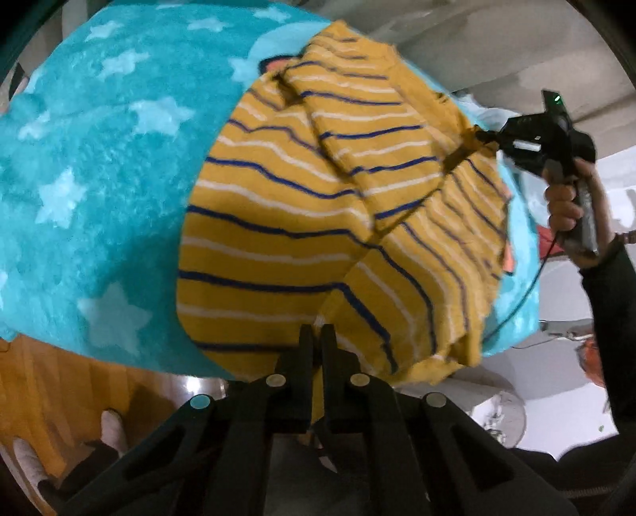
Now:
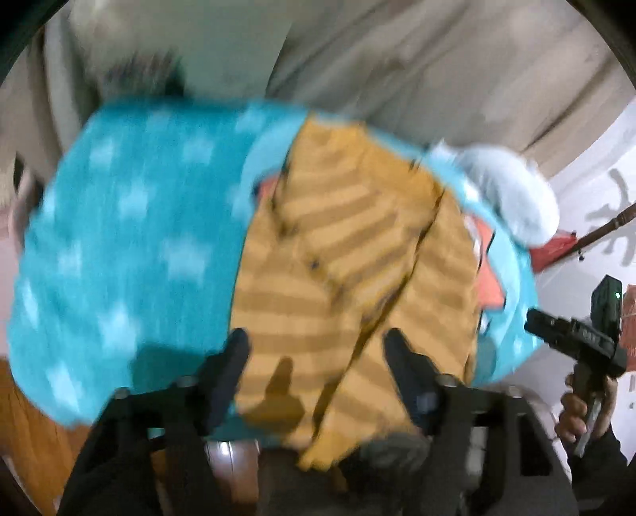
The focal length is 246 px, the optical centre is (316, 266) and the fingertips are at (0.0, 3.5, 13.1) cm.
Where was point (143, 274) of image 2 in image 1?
[107, 126]
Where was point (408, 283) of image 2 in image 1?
[433, 197]
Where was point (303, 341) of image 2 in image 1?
[296, 215]
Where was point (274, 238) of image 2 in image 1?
[277, 105]
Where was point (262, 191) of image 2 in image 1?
[271, 66]
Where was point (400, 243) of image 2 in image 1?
[425, 154]
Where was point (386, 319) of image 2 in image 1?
[406, 222]
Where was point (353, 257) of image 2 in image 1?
[372, 144]
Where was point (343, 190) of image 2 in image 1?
[366, 84]
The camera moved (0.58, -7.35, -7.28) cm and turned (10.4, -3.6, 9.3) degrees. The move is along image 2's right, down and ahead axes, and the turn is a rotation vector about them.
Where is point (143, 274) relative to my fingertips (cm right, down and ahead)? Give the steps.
Match in image 1: (107, 126)
Lens distortion: too large to triangulate
Depth ≈ 22.6 cm
Right of the camera ≈ -19.4 cm
Down from the camera ≈ 1.0 cm
From the fingertips = (right, down, depth) - fingertips = (-19.4, 1.0, 22.6) - (0.0, 3.5, 13.1) = (-19.4, -2.5, 9.5) cm
Between the fingers? no
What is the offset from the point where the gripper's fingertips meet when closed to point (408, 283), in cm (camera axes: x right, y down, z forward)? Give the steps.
Match in image 1: (433, 197)
Lens distortion: too large to triangulate
Depth ≈ 30.5 cm
Right of the camera ≈ 12.0 cm
Down from the camera ≈ 2.3 cm
From the fingertips = (right, down, depth) - fingertips = (12.0, 2.3, 30.5) - (0.0, 3.5, 13.1) = (12.0, -1.2, 17.4) cm
Between the fingers? no
